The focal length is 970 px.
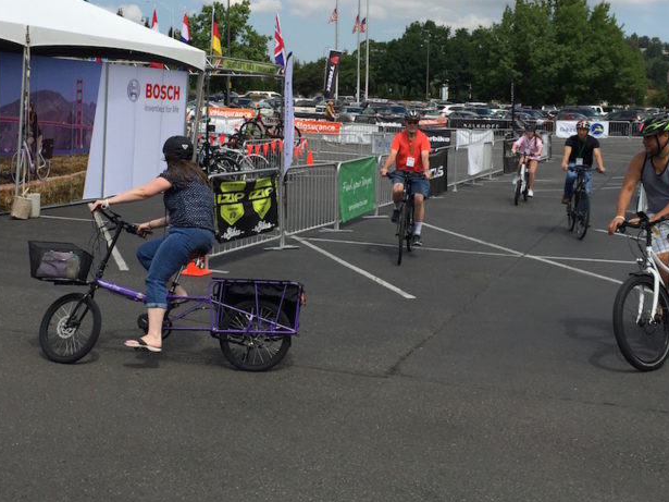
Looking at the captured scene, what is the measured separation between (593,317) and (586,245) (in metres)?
5.36

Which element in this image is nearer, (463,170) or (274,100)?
(463,170)

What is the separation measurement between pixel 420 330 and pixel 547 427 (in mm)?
2646

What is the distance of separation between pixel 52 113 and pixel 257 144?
28.0ft

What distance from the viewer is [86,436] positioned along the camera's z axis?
5.36m

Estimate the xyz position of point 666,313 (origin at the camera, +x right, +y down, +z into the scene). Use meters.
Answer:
(2.44, 0.45, 7.25)

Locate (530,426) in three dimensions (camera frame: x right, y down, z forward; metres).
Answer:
(1.15, 1.03, 5.78)

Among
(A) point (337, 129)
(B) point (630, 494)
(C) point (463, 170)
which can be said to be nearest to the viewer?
(B) point (630, 494)

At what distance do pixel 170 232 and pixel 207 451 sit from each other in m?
2.22

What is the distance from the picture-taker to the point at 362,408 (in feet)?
19.8

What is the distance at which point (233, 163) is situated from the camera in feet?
71.9

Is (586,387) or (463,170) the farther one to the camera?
(463,170)

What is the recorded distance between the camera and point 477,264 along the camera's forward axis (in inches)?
480

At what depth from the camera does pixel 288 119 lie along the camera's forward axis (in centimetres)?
1773

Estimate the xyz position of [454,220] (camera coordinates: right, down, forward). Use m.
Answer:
(2.10, -0.54, 17.05)

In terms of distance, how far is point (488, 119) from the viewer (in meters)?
59.8

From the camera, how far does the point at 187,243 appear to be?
6.89 metres

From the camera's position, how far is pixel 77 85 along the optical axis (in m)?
16.9

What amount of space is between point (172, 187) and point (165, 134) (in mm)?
12889

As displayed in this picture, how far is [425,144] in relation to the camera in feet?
40.5

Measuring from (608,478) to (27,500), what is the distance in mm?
2835

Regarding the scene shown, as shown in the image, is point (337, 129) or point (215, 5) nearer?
point (337, 129)

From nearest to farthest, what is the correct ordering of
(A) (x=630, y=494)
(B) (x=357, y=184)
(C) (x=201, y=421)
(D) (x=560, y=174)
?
(A) (x=630, y=494)
(C) (x=201, y=421)
(B) (x=357, y=184)
(D) (x=560, y=174)
